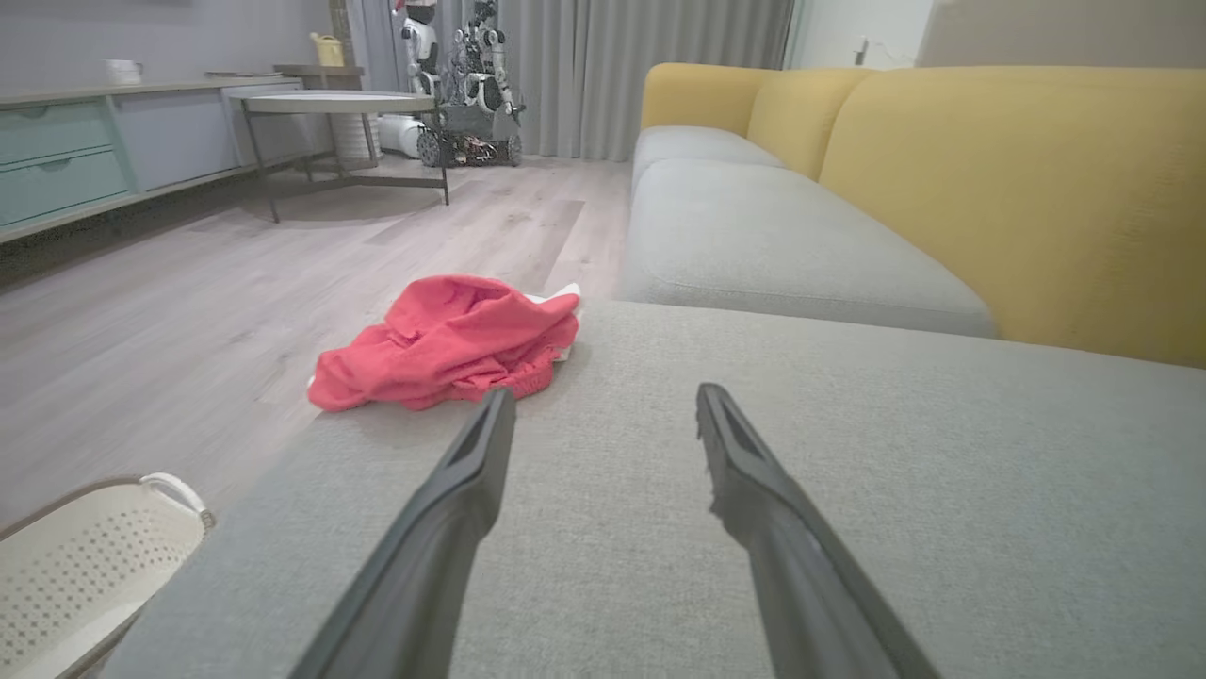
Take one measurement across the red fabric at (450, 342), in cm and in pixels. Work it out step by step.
True size: about 17.4 cm
Endpoints: (352, 343), (572, 341)
Size in the image = sqrt((572 - 352)^2 + (343 - 341)^2) = 220 px
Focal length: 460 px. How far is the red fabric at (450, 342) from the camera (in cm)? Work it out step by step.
Depth = focal length * true size / size in the image = 460 * 17.4 / 220 = 36.4 cm
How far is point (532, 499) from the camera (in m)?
0.28
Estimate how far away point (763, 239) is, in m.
0.78
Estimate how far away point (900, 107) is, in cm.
108.5
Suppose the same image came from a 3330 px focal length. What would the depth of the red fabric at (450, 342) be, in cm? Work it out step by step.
Depth = focal length * true size / size in the image = 3330 * 17.4 / 220 = 263.4 cm
